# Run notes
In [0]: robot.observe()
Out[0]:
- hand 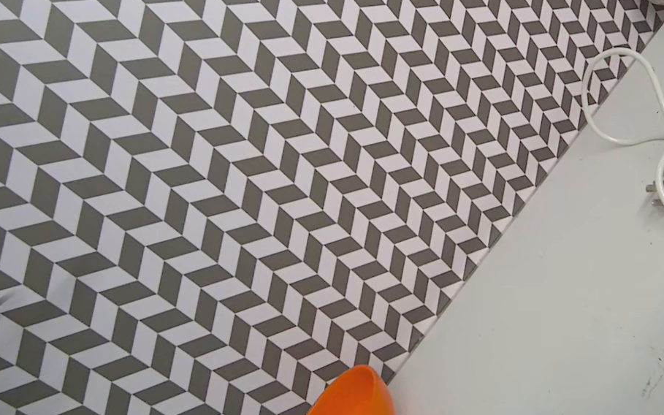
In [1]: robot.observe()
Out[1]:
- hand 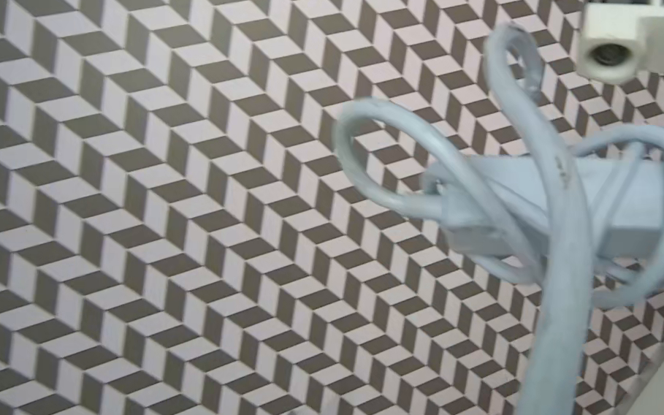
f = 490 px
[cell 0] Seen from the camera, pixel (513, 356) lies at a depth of 16.8 inches.
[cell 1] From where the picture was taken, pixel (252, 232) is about 20.1 inches away.
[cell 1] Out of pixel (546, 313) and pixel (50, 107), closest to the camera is pixel (546, 313).
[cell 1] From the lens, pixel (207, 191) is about 19.6 inches away.
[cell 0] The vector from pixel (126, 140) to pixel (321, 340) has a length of 10.5 inches.
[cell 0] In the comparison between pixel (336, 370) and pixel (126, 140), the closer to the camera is pixel (126, 140).
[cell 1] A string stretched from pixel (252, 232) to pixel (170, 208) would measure 2.8 inches.
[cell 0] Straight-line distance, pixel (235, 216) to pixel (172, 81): 5.2 inches.
